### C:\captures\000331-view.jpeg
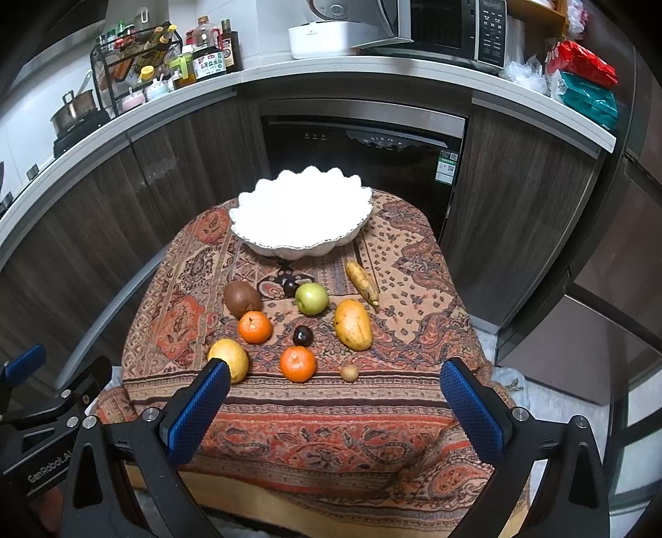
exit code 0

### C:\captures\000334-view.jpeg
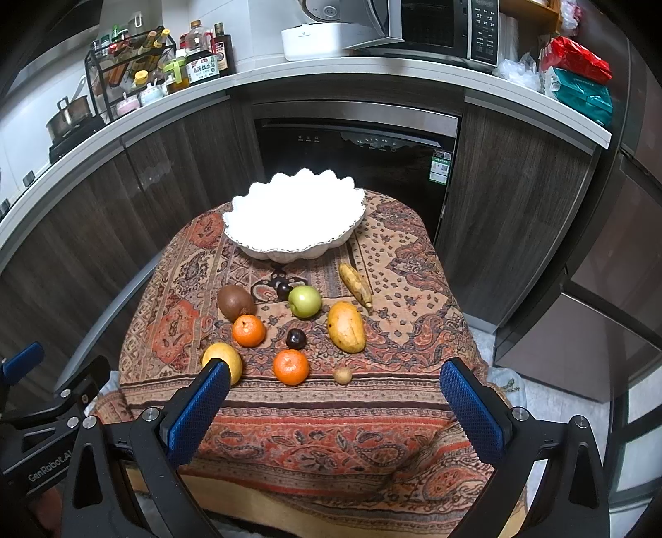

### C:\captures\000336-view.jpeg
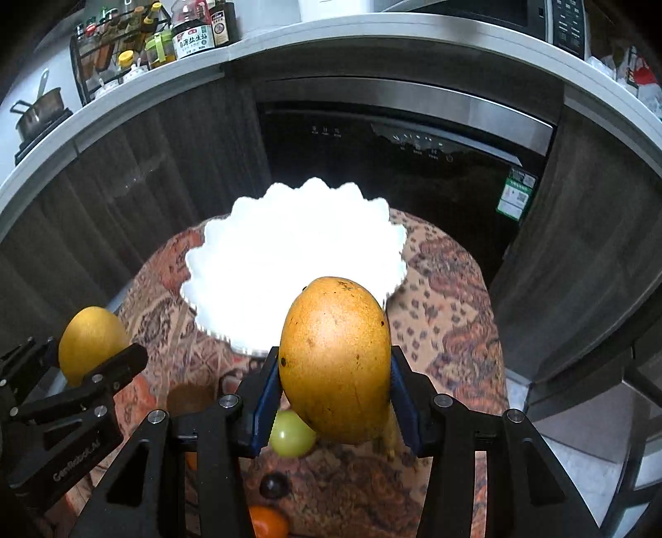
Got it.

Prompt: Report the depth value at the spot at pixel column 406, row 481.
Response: 18.5 cm

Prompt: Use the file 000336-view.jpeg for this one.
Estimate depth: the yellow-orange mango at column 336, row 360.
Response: 8.9 cm

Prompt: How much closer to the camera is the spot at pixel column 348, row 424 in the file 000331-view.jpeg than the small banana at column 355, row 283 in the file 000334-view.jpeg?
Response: 11.1 cm

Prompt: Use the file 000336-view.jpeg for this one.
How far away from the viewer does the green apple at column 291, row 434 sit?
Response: 19.4 cm

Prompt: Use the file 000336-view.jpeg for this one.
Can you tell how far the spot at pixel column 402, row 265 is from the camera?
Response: 26.4 cm

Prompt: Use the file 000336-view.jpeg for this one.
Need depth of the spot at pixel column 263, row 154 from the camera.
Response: 58.5 cm

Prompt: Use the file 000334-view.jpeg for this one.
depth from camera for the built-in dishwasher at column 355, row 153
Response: 60.0 cm

